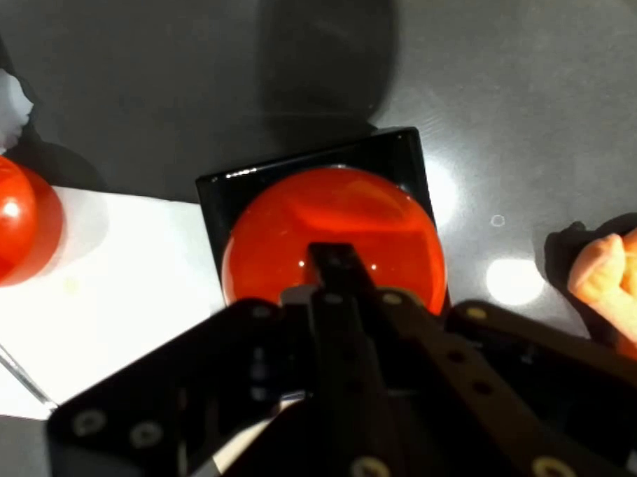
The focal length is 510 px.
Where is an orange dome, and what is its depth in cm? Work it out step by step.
Location: (334, 205)
Edges: (231, 232), (440, 243)
Size in pixels = sqrt((440 - 231)**2 + (243 - 232)**2) = 209 px
Physical size ~ 8.0 cm
Distance = focal length * physical size / size in pixels = 510 * 8.0 / 209 = 19.5 cm
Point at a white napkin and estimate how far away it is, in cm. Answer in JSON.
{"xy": [125, 289], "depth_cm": 30.6}
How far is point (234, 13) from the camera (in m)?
0.276
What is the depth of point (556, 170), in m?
0.277
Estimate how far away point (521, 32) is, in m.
0.266
